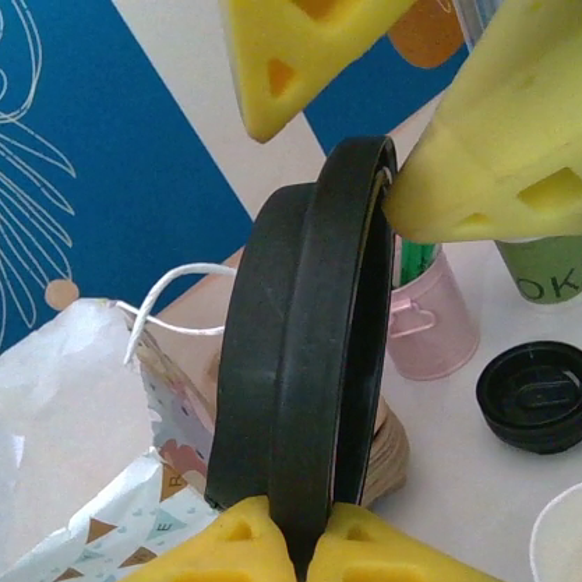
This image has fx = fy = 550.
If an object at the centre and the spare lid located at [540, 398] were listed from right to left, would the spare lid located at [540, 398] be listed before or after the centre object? Before.
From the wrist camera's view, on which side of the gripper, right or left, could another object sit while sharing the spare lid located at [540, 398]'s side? Right.
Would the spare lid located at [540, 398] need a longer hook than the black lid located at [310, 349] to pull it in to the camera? Yes.
